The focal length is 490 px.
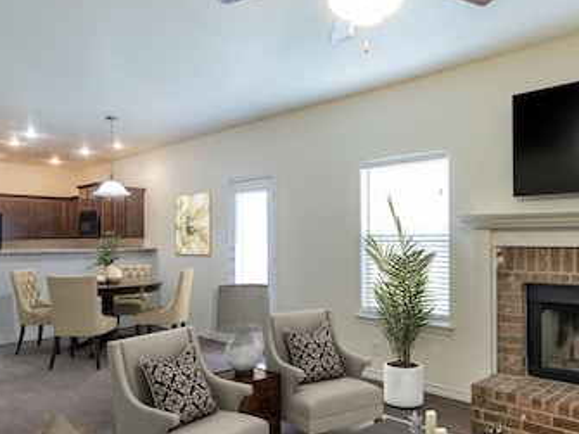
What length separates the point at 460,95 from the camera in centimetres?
433

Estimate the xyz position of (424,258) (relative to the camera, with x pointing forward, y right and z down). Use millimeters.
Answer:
(4256, 1152, 369)

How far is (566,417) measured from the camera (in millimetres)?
3138

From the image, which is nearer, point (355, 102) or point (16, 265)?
point (355, 102)

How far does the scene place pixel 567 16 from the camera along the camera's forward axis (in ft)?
11.2

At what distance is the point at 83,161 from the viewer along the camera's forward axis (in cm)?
918

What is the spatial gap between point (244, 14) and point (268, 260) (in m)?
3.28

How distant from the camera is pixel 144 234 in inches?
327

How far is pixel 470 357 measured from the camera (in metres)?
4.13

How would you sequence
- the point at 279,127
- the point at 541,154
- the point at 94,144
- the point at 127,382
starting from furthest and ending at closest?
the point at 94,144 > the point at 279,127 > the point at 541,154 > the point at 127,382

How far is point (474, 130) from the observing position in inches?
167

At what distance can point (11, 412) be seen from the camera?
3.85 m

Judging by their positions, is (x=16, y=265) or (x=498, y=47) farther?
(x=16, y=265)

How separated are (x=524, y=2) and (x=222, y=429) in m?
3.12

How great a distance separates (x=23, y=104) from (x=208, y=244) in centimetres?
282

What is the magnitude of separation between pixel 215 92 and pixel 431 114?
2.08 meters

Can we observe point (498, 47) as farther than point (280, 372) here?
Yes

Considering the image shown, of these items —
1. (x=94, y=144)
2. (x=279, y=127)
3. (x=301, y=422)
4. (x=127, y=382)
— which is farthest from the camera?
(x=94, y=144)

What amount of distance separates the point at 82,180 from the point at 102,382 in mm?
6419

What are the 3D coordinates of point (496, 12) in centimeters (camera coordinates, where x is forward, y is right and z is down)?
(333, 133, -130)

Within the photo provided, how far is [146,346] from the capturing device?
273 cm

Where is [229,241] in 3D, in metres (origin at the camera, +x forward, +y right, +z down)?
(6.56, -0.82, 0.34)

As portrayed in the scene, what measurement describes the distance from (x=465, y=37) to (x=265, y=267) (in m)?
3.43
